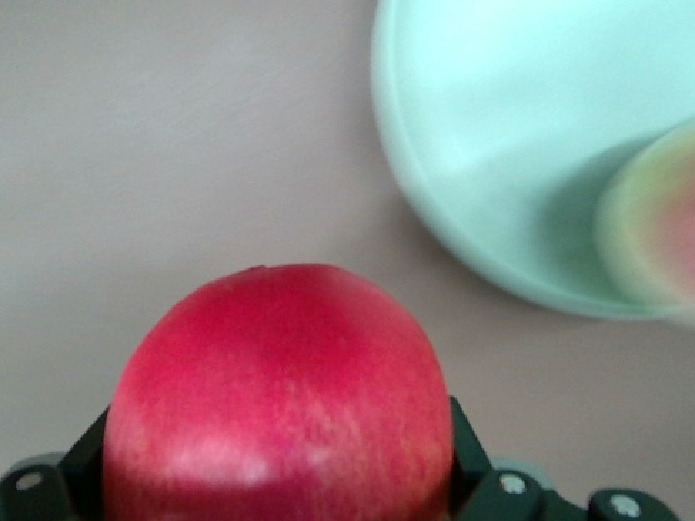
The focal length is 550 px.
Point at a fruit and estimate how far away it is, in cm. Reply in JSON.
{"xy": [278, 421], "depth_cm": 9.9}
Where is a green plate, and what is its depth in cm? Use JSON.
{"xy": [571, 9], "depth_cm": 24.1}
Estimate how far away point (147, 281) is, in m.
0.31
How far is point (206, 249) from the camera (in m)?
0.30
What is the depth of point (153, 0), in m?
0.28
